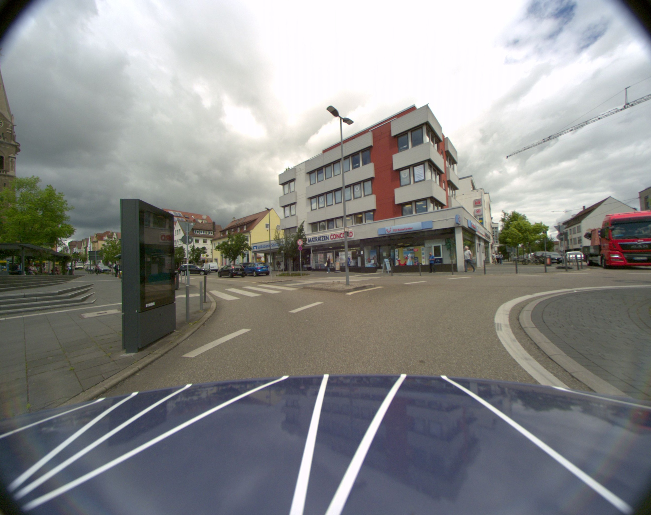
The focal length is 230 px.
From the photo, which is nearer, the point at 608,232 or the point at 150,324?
the point at 150,324

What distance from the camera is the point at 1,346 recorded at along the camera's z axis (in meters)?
4.86

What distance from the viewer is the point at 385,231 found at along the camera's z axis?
70.1 feet

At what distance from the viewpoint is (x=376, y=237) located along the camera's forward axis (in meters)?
22.1

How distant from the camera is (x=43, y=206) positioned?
133 feet

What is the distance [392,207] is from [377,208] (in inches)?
71.0

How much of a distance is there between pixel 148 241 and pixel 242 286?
79092mm

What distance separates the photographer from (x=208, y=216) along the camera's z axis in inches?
2987

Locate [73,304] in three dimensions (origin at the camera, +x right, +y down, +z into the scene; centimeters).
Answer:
(-943, 164, 850)

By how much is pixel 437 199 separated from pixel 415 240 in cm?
578

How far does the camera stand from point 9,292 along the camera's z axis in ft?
31.8

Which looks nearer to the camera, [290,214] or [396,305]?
[396,305]

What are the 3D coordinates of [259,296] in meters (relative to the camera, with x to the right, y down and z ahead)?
(-3.15, 1.70, 10.65)

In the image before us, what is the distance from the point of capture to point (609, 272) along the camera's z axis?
1383cm

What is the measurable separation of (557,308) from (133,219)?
999cm

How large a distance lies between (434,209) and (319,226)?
14.4 metres

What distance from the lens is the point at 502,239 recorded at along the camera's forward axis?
38215mm

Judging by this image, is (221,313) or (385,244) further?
(385,244)

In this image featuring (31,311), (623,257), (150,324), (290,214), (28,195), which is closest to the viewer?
(150,324)

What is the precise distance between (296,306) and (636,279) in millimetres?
15700

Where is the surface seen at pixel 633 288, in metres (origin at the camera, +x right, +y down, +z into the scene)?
(11.52, 1.06, 8.59)

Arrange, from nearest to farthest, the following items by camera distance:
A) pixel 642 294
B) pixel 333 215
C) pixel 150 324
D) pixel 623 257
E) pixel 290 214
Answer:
1. pixel 150 324
2. pixel 642 294
3. pixel 623 257
4. pixel 333 215
5. pixel 290 214

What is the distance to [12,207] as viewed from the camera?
38722 millimetres
